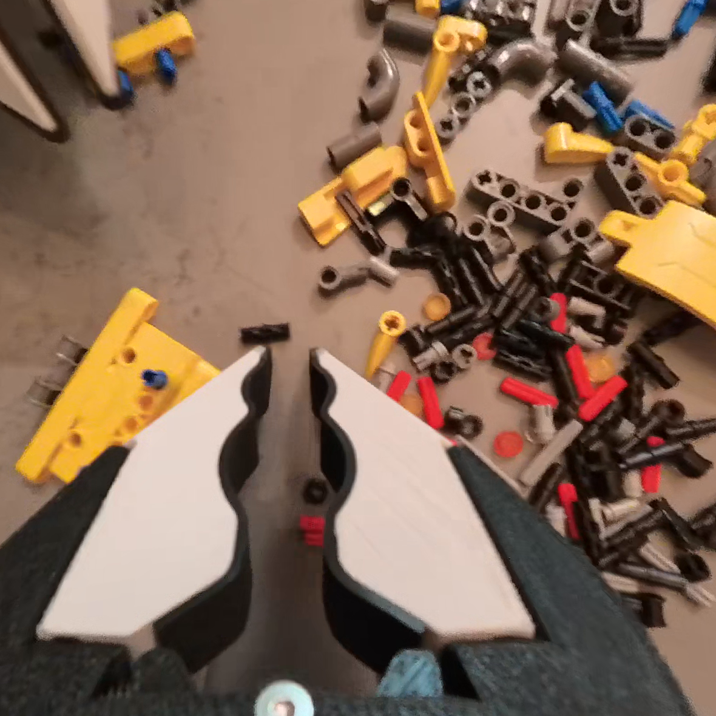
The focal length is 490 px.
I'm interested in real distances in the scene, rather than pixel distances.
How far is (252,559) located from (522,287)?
0.119 meters

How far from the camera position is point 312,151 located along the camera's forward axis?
17.0 centimetres

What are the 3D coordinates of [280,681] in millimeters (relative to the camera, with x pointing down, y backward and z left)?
(101, -142, 25)

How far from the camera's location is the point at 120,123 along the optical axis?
0.559 ft

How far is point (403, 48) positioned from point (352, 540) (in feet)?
0.543

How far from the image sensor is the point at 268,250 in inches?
6.46

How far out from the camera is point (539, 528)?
8.1 centimetres

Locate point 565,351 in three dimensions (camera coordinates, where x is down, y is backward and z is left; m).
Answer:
(-0.001, -0.155, -0.060)

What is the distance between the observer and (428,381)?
0.154 metres

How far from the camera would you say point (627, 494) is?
5.89 inches

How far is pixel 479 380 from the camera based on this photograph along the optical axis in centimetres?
15.9

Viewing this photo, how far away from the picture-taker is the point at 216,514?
7.7 centimetres

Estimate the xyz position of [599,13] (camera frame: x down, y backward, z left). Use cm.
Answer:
(-10.5, -17.3, -7.2)

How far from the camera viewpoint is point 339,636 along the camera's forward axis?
0.244ft

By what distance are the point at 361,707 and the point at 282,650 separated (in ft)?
0.366

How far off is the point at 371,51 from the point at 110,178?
3.85 inches
